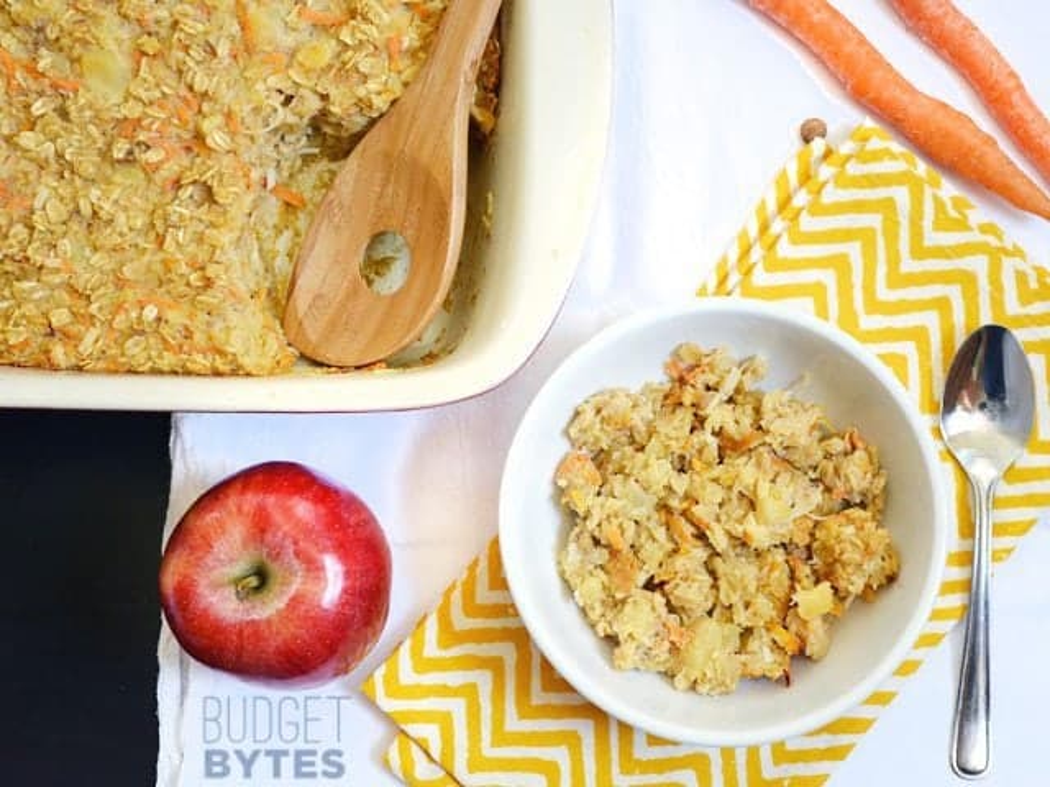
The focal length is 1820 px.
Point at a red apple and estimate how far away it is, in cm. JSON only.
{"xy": [278, 576], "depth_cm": 63.3}
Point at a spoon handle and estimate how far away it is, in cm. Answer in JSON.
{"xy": [975, 653], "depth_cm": 65.3}
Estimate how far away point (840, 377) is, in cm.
63.7
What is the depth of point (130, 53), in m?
0.626
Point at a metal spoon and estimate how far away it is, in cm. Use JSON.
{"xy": [983, 456], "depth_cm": 65.3}
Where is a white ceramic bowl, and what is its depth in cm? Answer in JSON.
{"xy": [844, 404], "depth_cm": 64.4}
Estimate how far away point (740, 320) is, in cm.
63.5
